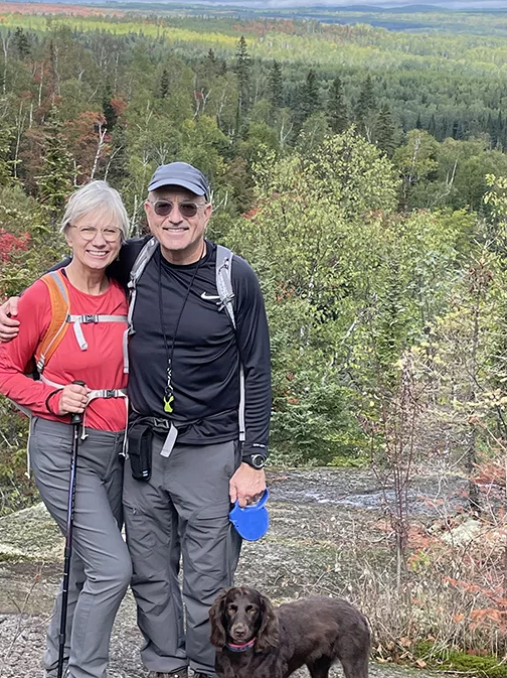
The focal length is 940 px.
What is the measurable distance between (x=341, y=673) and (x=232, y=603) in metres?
1.64

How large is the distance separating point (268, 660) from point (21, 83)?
66.5 m

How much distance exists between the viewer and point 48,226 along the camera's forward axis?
2524 centimetres

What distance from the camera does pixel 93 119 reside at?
182 ft

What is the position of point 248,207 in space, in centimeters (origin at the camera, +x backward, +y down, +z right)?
(-5279, -739, -27)

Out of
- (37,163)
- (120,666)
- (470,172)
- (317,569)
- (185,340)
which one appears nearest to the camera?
(185,340)

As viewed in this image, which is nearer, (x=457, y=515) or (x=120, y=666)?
(x=120, y=666)

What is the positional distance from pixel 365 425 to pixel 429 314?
21.2 ft

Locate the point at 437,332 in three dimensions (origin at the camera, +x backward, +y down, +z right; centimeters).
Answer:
(-1153, -7, 222)

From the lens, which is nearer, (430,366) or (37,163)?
(430,366)

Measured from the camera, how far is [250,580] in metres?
7.21

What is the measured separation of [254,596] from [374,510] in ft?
20.8

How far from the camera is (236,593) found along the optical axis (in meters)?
3.87

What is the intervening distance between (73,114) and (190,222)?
5771 centimetres

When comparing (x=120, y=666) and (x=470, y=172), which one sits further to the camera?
(x=470, y=172)

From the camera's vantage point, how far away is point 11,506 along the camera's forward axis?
15.4 metres

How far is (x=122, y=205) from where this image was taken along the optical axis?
13.1 ft

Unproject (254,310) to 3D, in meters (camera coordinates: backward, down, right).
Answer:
(-3.98, -0.12, 0.00)

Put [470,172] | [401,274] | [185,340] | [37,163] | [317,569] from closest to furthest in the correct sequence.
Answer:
1. [185,340]
2. [317,569]
3. [401,274]
4. [37,163]
5. [470,172]

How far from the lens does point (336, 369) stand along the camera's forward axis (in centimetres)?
1954

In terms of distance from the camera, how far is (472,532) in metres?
7.29

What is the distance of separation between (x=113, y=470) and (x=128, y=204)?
4139 centimetres

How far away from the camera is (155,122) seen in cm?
5885
